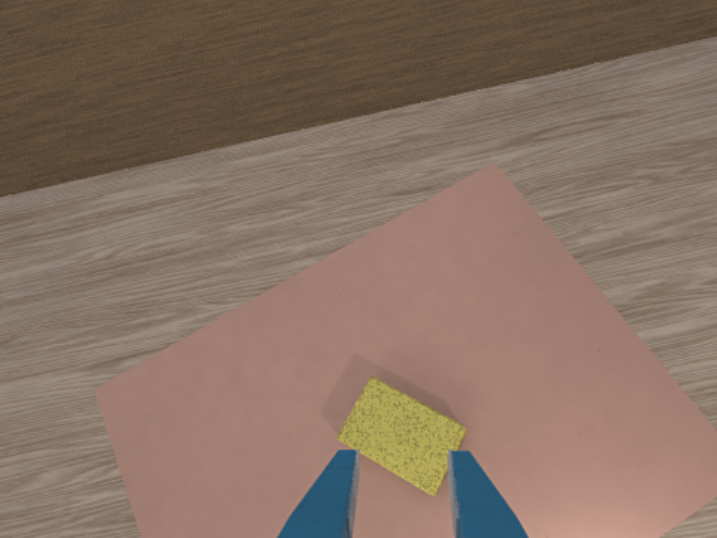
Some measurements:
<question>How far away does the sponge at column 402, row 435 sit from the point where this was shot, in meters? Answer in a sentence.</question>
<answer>The distance from the camera to the sponge at column 402, row 435 is 0.451 m.</answer>
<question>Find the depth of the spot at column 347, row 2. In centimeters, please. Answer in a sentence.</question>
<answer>The spot at column 347, row 2 sits 160.6 cm from the camera.</answer>
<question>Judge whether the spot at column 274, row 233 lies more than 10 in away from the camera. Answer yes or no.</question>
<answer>Yes.</answer>
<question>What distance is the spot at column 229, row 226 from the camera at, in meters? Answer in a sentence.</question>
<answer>The depth of the spot at column 229, row 226 is 0.619 m.</answer>
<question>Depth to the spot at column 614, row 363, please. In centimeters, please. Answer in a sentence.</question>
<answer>The depth of the spot at column 614, row 363 is 47.7 cm.</answer>
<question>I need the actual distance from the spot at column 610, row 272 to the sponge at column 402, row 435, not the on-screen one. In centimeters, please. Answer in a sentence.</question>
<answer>Measured point to point, the spot at column 610, row 272 and the sponge at column 402, row 435 are 26.3 cm apart.</answer>
